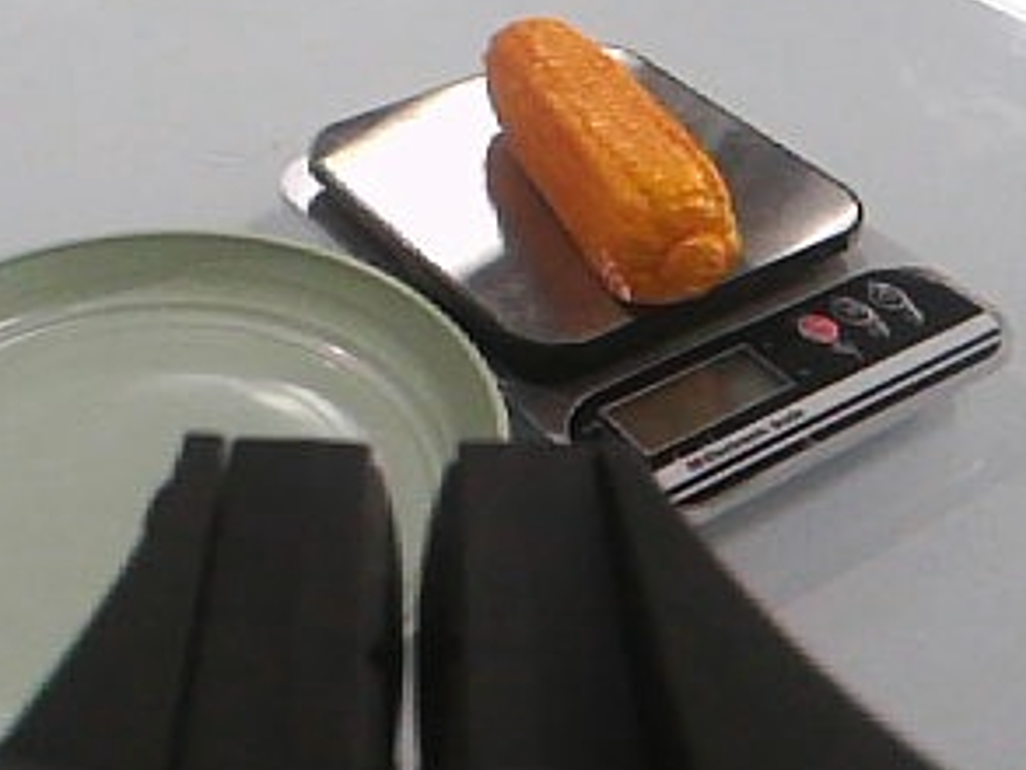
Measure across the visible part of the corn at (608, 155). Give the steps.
True size ≈ 4.4 cm
Opposite edges: (547, 200), (670, 112)
Size in pixels = √((670 − 547)² + (200 − 112)²) = 151 px
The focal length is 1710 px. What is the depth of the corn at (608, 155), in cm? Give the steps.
Distance = focal length × true size / size in pixels = 1710 × 4.4 / 151 = 49.8 cm
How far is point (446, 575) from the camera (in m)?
0.098
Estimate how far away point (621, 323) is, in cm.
48.4
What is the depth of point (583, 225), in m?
0.494
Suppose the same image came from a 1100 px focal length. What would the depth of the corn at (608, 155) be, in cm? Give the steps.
Distance = focal length × true size / size in pixels = 1100 × 4.4 / 151 = 32.1 cm
